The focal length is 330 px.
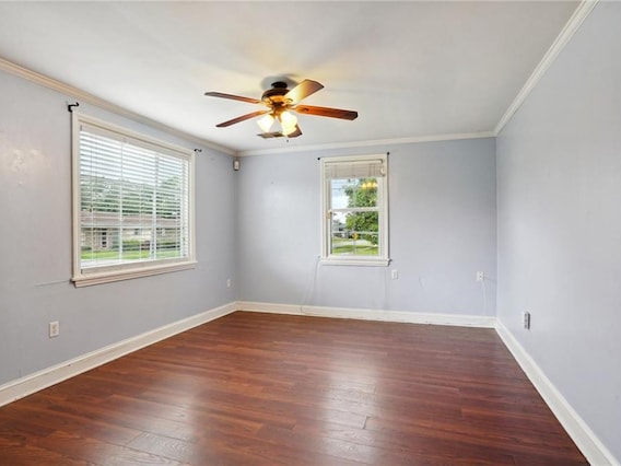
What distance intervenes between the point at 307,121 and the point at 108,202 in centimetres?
217

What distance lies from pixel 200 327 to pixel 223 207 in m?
1.71

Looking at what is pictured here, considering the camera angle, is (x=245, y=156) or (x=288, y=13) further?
(x=245, y=156)

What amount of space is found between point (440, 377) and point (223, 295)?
10.4 feet

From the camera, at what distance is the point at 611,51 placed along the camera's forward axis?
5.11 ft

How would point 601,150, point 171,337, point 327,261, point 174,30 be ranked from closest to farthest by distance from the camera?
point 601,150
point 174,30
point 171,337
point 327,261

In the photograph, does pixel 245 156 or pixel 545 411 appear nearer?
pixel 545 411

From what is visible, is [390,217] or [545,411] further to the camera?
[390,217]

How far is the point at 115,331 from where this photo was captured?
324 centimetres

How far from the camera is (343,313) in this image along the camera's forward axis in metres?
4.69

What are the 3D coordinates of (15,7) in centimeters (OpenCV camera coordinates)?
(-158, -121, 182)

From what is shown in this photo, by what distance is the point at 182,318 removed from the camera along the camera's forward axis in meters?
4.09

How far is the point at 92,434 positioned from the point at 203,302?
247 cm

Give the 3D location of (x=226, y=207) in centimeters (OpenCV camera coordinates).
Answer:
(-124, -38, 497)

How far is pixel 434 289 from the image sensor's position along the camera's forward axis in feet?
14.2

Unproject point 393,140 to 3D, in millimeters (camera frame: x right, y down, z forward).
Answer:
(1102, -1231, 4450)

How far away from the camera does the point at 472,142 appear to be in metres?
4.17

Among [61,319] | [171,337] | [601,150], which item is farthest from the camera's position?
[171,337]

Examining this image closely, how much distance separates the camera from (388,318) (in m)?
4.48

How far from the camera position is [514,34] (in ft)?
6.68

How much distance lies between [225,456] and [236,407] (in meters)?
0.50

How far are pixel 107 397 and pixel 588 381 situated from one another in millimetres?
3081

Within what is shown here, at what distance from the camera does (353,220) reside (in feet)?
15.4
